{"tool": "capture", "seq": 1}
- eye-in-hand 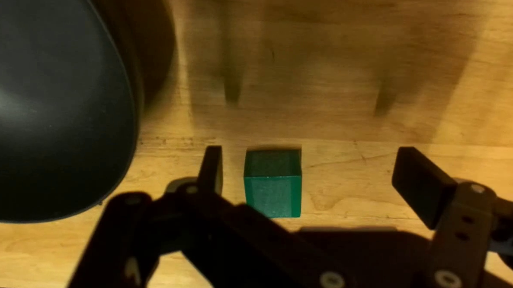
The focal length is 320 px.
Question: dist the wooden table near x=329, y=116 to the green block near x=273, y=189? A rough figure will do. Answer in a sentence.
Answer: A string stretched from the wooden table near x=329, y=116 to the green block near x=273, y=189 would measure 58 mm.

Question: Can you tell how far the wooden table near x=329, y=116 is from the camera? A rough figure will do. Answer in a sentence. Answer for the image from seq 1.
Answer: The wooden table near x=329, y=116 is at a depth of 196 mm.

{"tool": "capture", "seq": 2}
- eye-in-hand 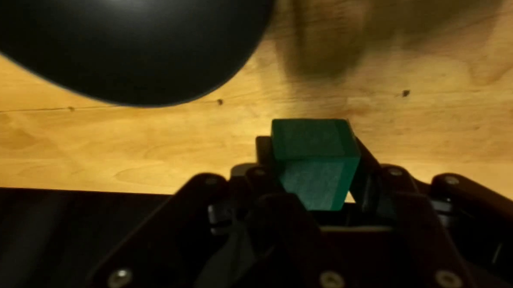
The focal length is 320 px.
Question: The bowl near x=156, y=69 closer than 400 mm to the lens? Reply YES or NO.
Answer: YES

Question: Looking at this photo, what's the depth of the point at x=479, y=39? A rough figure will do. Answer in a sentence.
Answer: The point at x=479, y=39 appears at a camera distance of 179 mm.

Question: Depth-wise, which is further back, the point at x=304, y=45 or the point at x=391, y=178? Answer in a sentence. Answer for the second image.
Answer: Out of the point at x=304, y=45 and the point at x=391, y=178, the one further from the camera is the point at x=304, y=45.

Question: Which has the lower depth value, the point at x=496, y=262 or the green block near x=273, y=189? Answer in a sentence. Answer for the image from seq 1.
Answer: Of the point at x=496, y=262 and the green block near x=273, y=189, the camera is closer to the green block near x=273, y=189.

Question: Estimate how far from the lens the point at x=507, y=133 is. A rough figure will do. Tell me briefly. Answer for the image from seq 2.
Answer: The depth of the point at x=507, y=133 is 221 mm.

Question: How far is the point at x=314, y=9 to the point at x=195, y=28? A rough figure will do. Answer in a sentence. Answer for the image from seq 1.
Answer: The vector from the point at x=314, y=9 to the point at x=195, y=28 has a length of 63 mm.

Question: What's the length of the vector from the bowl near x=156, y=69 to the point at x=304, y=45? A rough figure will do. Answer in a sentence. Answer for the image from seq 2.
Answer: As the crow flies, the bowl near x=156, y=69 to the point at x=304, y=45 is 92 mm.

